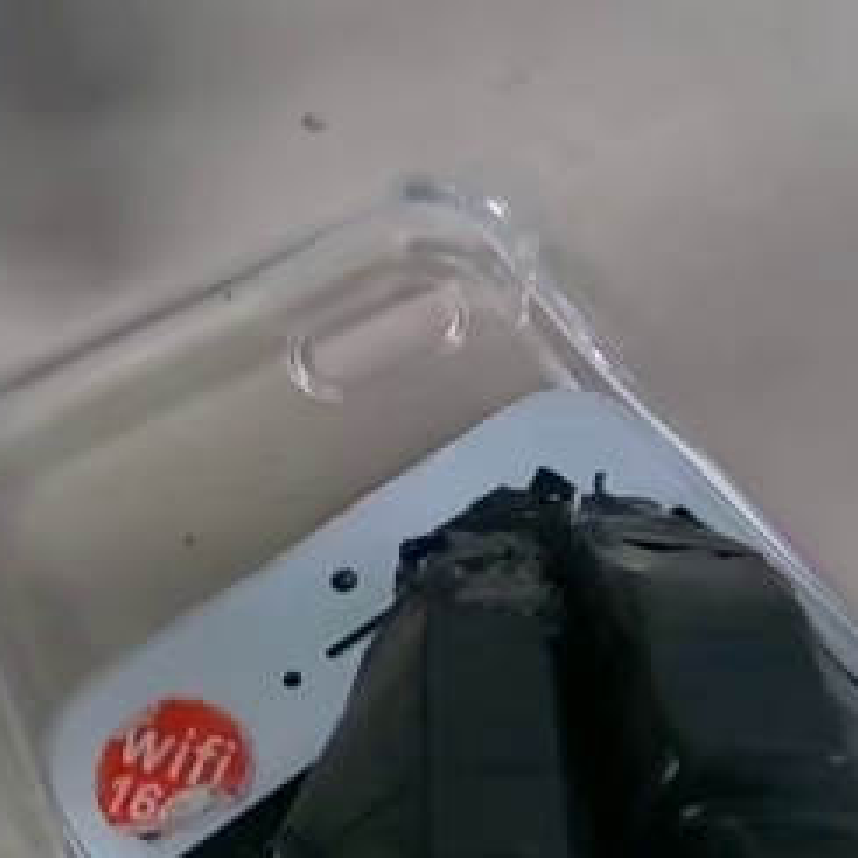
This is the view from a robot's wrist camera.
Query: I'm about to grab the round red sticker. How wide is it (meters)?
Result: 0.012 m
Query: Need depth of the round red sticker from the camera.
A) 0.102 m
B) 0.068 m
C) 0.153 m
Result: A)
